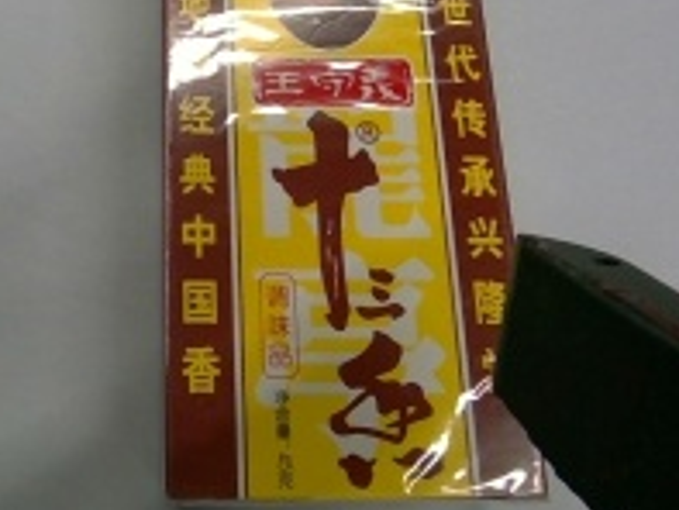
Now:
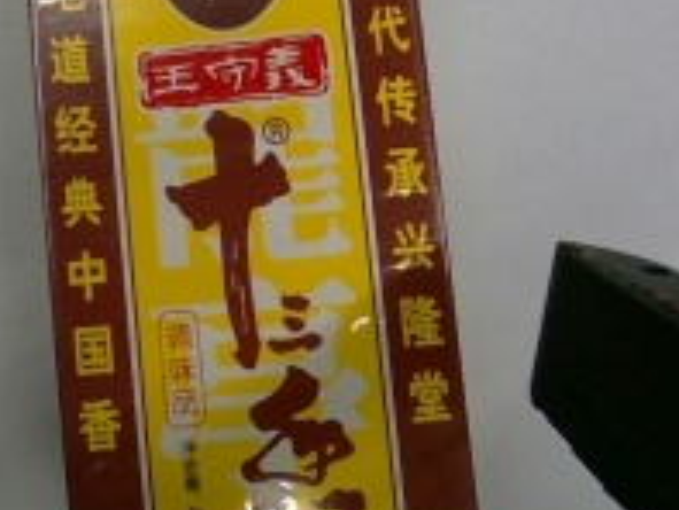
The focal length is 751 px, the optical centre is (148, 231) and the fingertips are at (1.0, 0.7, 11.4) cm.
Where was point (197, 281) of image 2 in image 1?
[296, 250]
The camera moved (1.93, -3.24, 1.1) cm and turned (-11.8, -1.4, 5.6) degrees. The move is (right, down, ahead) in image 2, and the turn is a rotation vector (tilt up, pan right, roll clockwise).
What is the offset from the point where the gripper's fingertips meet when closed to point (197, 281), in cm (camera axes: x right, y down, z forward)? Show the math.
In image 1: (296, 250)
Lens distortion: small
With the camera's turn undone = (296, 250) rotated by (11.8, 1.4, -5.6) degrees = (312, 78)
Parallax in y = 78 - 281 = -203 px
Pixels from centre = 78 - 231 = -153 px
Depth = (focal length × move down - pixels from centre × move ahead) / parallax = (751 × (-3.24) - (-153) × 1.1) / (-203) = (-2433.24 - (-168.3)) / (-203) = -2264.94 / (-203) = 11.2 cm
Right of the camera = (x - centre x) × depth / focal length = (197 - 148) × 11.2 / 751 = 0.7 cm
Down from the camera = (y - centre y) × depth / focal length = (281 - 231) × 11.2 / 751 = 0.7 cm
From the fingertips = (right, down, depth) - fingertips = (0.7, 0.7, 11.2) - (1.0, 0.7, 11.4) = (-0.3, 0.0, -0.2) cm
Would closing now pinch that exact spot? yes
